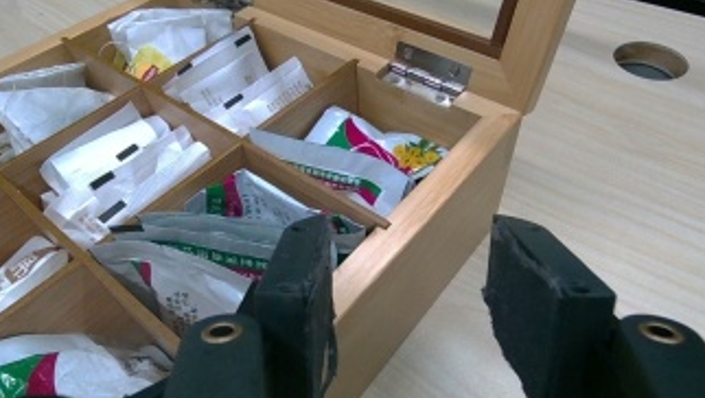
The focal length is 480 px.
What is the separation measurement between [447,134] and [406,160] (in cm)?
2.4

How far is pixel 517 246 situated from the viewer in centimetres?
8.1

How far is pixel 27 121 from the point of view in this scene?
20.6 centimetres

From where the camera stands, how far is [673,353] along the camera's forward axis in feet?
0.191

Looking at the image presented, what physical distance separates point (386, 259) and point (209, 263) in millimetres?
55

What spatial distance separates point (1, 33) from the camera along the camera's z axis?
0.318 m

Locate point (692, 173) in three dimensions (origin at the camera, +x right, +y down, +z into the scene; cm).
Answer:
(19.4, -1.4, 26.4)

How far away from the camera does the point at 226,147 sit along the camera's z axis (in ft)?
0.646

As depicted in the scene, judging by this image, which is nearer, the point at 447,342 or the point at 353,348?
the point at 353,348

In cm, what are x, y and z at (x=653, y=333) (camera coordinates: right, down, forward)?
(4.2, 1.9, 6.3)

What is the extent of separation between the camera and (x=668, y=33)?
362mm

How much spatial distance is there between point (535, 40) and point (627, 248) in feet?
0.398

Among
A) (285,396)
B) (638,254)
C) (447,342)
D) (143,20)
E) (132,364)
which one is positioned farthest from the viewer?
(143,20)

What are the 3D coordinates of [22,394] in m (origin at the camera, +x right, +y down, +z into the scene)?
(-0.094, 0.056, 0.136)

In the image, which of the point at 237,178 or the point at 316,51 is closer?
the point at 237,178

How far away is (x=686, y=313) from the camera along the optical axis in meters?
0.207

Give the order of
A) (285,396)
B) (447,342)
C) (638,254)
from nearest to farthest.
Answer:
(285,396) → (447,342) → (638,254)

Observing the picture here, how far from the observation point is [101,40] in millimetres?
266

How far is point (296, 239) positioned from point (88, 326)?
11.9cm

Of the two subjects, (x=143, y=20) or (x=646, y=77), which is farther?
(x=646, y=77)

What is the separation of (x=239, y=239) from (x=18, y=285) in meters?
0.083

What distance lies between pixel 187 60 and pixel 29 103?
69mm

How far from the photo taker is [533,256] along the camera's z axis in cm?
7.6
